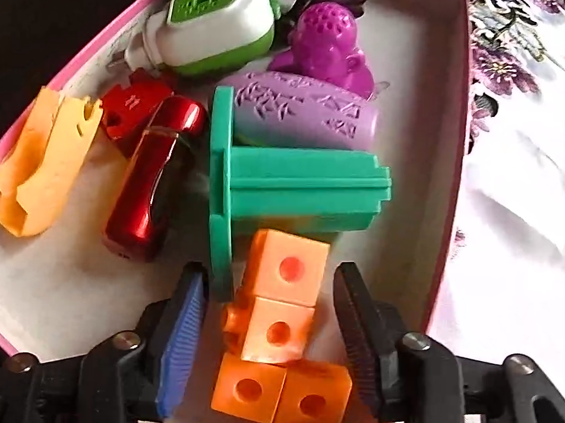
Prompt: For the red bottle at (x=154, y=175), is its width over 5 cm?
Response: no

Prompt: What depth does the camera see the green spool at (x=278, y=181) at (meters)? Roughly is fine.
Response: It's about 0.12 m away.

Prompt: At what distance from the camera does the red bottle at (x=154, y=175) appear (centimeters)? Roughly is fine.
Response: 13 cm.

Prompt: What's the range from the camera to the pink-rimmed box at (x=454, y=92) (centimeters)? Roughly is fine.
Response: Somewhere near 17 cm.

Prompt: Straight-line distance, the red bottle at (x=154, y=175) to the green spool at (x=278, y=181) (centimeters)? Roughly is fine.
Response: Just about 5 cm.

